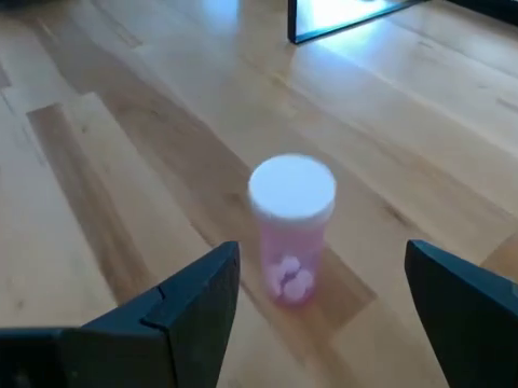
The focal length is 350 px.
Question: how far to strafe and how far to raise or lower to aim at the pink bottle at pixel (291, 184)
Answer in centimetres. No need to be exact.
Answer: left by 1 centimetre, then up by 2 centimetres

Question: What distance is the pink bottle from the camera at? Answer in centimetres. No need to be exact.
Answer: 11 centimetres

